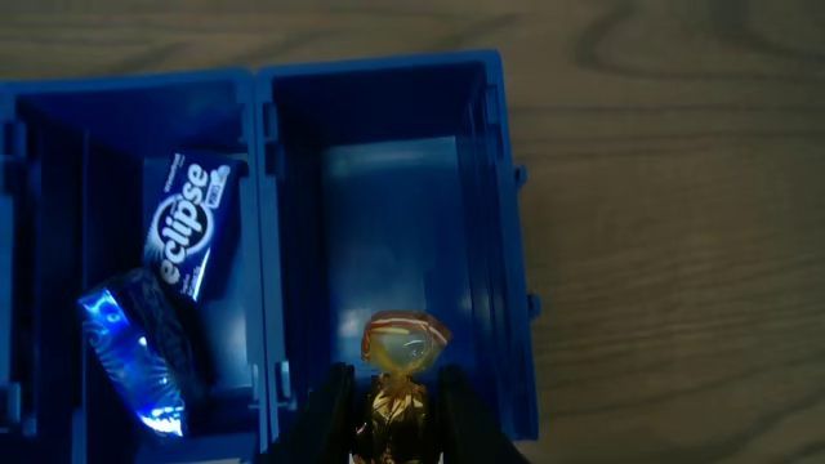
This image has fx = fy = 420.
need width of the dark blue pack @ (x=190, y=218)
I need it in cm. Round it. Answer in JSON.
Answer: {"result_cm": 4}
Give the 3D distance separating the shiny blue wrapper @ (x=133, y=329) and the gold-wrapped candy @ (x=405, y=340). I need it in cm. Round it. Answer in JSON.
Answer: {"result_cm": 14}
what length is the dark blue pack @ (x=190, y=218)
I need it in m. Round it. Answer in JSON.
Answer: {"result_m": 0.07}
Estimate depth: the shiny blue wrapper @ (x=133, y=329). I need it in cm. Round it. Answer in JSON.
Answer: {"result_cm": 18}
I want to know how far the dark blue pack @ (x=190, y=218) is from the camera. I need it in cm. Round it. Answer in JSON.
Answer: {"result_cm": 22}
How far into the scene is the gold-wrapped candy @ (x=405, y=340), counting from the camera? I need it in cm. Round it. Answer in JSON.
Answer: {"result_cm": 10}
